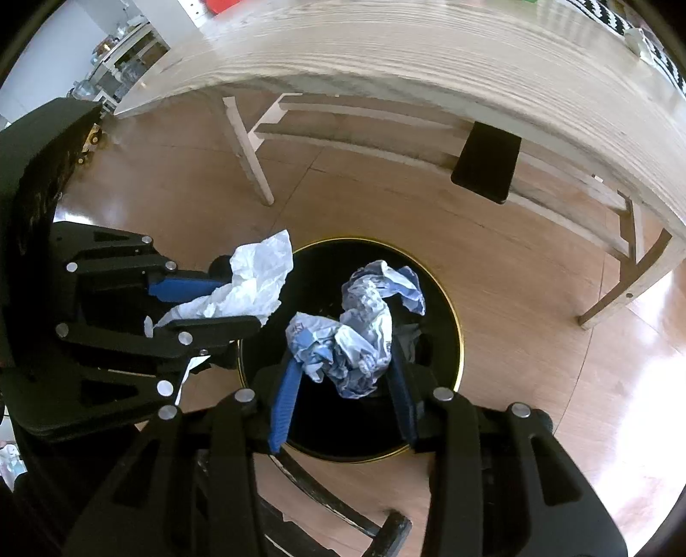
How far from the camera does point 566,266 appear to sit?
1.405ft

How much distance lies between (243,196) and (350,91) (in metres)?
0.63

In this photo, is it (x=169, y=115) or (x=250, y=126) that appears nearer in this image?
(x=250, y=126)

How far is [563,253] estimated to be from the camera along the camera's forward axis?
1.432 feet

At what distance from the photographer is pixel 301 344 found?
10.1cm

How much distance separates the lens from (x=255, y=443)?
6.1cm

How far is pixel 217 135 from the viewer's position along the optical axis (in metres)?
0.80

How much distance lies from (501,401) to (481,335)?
14.4 cm

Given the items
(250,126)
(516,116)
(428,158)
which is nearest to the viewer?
(516,116)

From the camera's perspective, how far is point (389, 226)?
0.55 m

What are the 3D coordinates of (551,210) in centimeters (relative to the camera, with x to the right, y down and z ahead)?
(27.9, -9.2, 26.3)

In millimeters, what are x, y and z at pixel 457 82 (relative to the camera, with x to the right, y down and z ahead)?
(53, -91, 88)

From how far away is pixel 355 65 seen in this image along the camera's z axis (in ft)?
0.35

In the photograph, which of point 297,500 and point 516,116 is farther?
point 297,500

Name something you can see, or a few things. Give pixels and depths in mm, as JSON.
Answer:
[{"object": "wrapper", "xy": [356, 335], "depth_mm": 100}]

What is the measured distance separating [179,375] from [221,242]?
62.6cm

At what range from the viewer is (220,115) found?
32.0 cm

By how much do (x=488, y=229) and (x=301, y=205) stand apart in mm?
435
